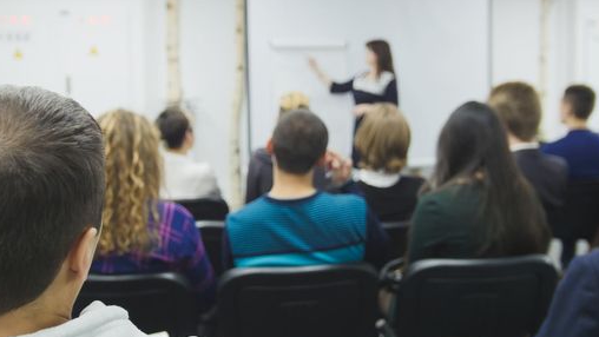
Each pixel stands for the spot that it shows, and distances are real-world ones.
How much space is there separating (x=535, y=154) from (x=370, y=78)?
2456 mm

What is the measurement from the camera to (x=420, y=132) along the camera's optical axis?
576cm

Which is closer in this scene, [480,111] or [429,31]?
[480,111]

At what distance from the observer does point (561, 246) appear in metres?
4.16

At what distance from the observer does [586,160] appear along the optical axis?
379 cm

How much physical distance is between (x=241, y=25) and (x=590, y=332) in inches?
174

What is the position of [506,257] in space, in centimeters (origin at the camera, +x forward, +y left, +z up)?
(208, -72, -31)

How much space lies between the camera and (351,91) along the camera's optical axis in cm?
535

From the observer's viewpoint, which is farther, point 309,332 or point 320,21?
point 320,21

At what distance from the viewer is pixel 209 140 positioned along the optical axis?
528cm

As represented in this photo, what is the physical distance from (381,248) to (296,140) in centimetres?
50

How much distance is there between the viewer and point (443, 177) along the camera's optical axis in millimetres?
2296

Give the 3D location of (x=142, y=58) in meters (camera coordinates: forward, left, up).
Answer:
(4.84, 1.30, 0.91)

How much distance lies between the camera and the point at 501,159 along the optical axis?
219 cm

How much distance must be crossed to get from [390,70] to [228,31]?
1.50 m

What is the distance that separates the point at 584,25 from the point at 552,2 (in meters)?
0.40

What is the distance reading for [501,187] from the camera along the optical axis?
7.03 feet

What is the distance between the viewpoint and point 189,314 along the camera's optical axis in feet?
5.92

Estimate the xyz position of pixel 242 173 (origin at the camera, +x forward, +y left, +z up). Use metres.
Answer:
(5.36, 0.52, -0.05)

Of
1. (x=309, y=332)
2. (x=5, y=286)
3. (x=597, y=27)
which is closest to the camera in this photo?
(x=5, y=286)

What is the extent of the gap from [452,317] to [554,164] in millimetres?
1469

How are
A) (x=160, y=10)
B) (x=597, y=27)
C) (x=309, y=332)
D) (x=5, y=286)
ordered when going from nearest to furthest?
1. (x=5, y=286)
2. (x=309, y=332)
3. (x=160, y=10)
4. (x=597, y=27)

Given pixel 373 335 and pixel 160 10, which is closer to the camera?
pixel 373 335
